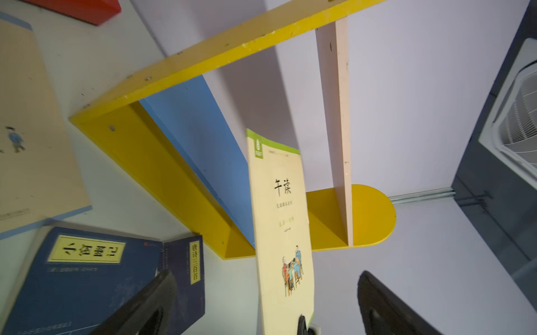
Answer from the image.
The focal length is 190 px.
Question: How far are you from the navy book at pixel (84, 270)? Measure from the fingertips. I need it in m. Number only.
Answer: 0.329

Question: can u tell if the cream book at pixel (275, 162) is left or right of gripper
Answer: right

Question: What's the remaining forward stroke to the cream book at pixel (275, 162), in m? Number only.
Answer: 0.165

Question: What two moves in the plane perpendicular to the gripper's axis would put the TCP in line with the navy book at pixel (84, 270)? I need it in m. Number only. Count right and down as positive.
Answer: -0.264, 0.155

